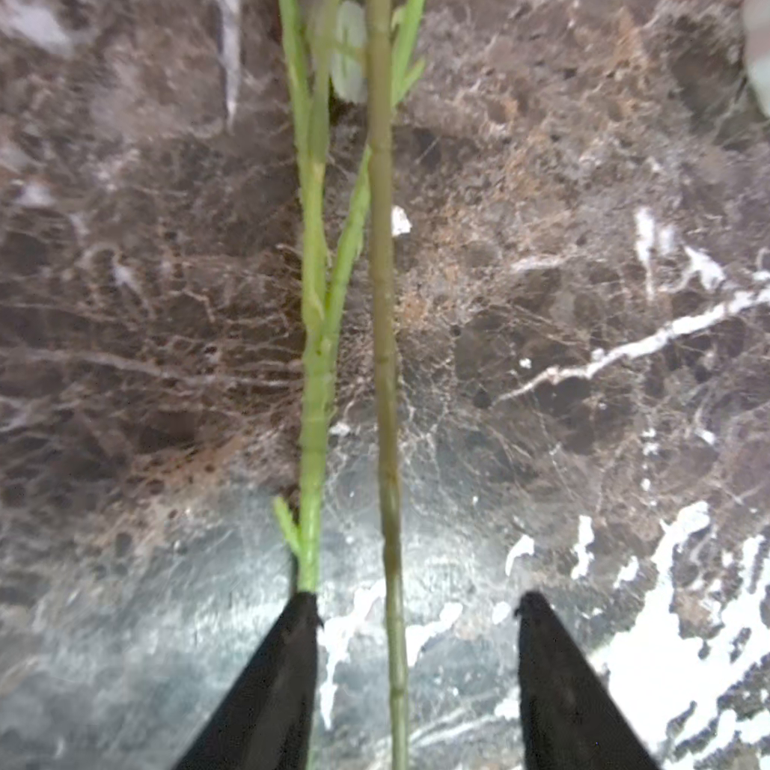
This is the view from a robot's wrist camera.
With the gripper as reference, the bright green stem near [313, 352] sits to the left.
The approach-axis offset between the TCP and the bright green stem near [313, 352] is 5 centimetres.
The forward distance from the fingertips along the gripper's pointing direction to the olive stem near [385, 352] is 5 centimetres.
